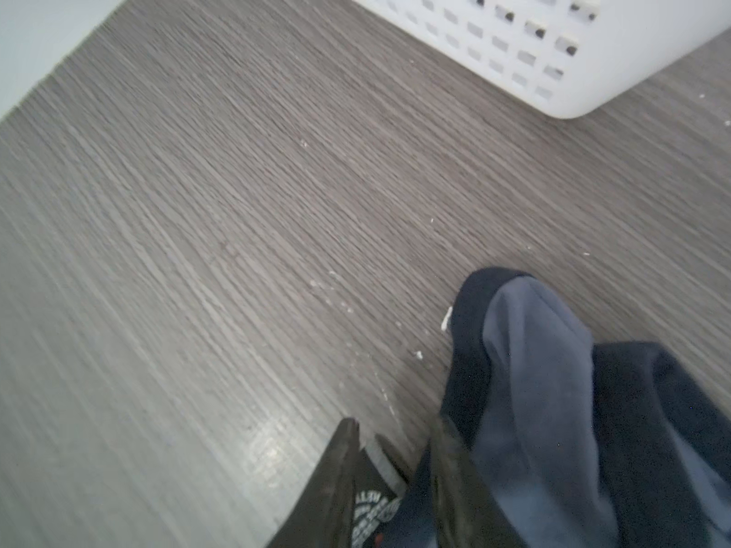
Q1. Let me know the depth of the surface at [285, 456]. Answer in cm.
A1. I'd estimate 12.4 centimetres.

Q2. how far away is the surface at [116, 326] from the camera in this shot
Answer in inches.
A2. 5.7 inches or so.

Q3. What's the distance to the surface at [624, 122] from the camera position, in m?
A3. Roughly 0.125 metres.

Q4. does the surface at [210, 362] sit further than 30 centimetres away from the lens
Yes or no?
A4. no

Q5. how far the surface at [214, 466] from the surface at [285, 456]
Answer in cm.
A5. I get 2.9 centimetres.

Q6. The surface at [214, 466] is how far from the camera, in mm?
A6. Estimated at 128 millimetres.

